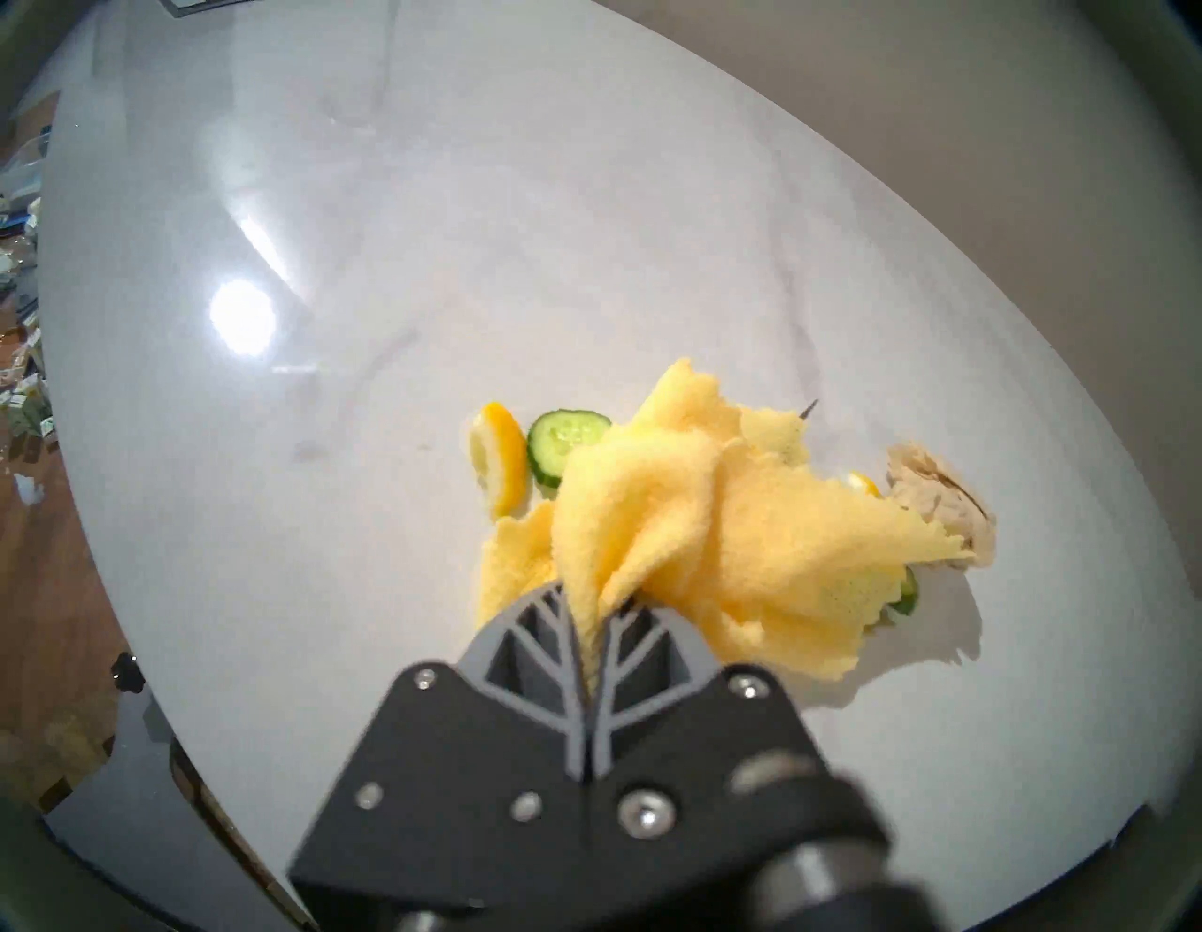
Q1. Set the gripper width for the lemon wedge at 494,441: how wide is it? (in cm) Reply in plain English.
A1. The width of the lemon wedge at 494,441 is 1.6 centimeters.

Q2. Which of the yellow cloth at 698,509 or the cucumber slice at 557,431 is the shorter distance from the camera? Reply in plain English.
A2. Of the yellow cloth at 698,509 and the cucumber slice at 557,431, the one in front from the camera's view is the yellow cloth.

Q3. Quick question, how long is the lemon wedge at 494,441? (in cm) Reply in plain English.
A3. Lengthwise, the lemon wedge at 494,441 comes in at around 3.0 centimeters.

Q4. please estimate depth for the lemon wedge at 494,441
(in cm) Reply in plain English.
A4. Measured from the camera, the lemon wedge at 494,441 is 12.8 centimeters away.

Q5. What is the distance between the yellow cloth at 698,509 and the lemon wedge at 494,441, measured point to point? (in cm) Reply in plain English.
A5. A string stretched from the yellow cloth at 698,509 to the lemon wedge at 494,441 would measure 6.1 centimeters.

